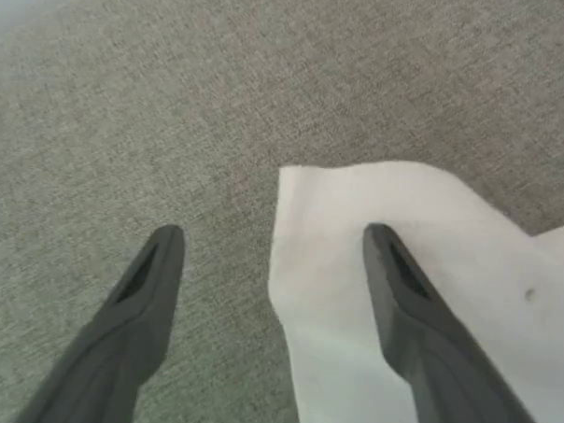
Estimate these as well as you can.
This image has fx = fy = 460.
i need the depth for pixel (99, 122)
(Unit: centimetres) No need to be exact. 15cm
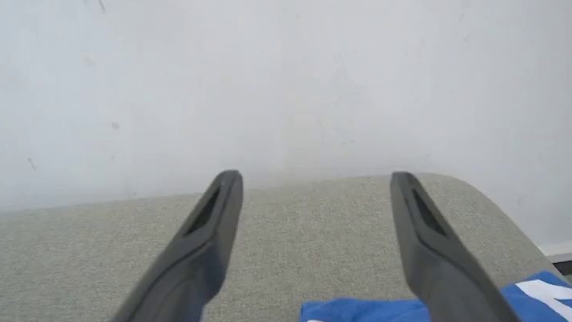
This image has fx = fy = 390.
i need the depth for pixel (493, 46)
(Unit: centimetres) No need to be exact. 49cm
